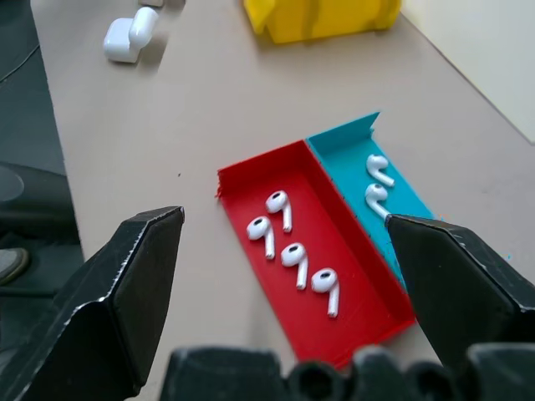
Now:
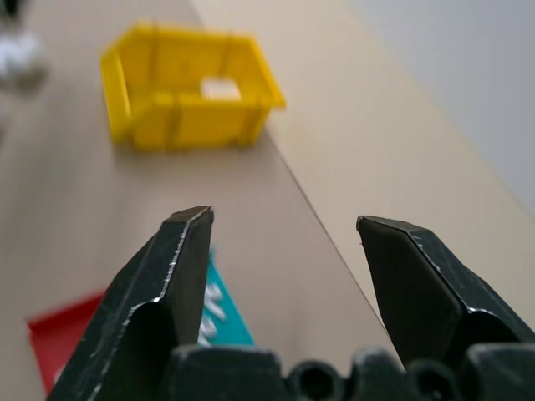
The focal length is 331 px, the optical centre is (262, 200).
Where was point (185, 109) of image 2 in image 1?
out of view
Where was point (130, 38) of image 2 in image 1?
out of view
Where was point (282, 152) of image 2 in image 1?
[426, 31]
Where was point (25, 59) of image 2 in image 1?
out of view
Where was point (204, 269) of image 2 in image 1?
on the gripper
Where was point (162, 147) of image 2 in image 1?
[300, 40]
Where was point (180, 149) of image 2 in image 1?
[316, 43]
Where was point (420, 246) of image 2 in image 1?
on the gripper
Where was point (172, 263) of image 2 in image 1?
on the gripper
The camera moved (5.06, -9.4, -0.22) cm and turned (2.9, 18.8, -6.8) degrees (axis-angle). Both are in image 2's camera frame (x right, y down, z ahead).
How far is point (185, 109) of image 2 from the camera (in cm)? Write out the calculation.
In image 1: out of view, so can't triangulate
Estimated depth ≈ 30.9 cm
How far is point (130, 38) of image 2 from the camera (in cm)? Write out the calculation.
In image 1: out of view, so can't triangulate
Estimated depth ≈ 32.9 cm
